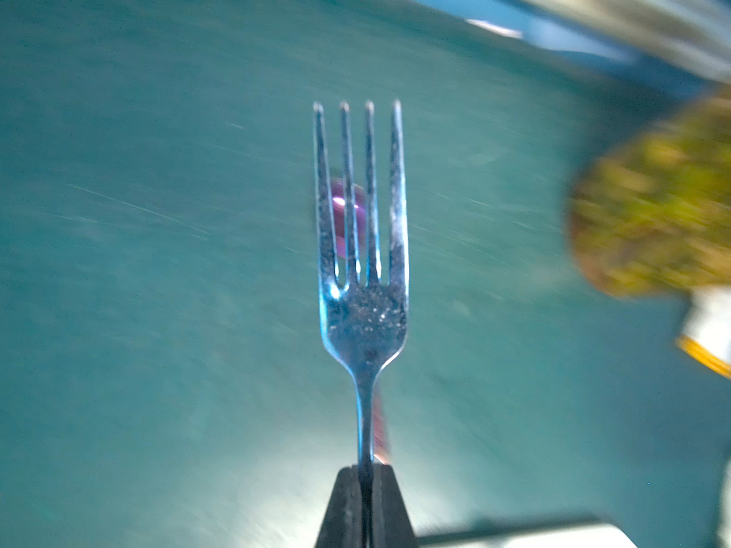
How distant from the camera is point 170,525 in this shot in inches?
8.05

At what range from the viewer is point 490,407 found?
0.902 ft

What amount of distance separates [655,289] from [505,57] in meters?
0.258

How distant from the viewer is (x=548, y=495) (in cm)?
27.9

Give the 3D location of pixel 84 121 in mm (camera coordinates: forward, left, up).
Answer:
(225, 197, 100)

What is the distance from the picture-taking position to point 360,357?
86 mm

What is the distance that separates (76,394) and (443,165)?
32.8 cm

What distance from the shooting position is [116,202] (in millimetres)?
223

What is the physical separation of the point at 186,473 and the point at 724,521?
0.566 m

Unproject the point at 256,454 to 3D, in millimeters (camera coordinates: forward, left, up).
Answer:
(223, 81, -127)

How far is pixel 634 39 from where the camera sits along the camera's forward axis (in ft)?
1.111

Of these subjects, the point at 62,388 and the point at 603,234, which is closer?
the point at 62,388

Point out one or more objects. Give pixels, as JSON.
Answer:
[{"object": "bluish steel fork", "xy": [364, 308]}, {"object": "tines", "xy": [349, 192]}]

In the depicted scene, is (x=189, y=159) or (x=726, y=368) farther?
(x=726, y=368)

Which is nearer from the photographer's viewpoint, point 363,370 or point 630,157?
point 363,370

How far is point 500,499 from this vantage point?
26.6cm

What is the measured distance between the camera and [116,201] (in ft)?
0.732

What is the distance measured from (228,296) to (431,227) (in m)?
0.180
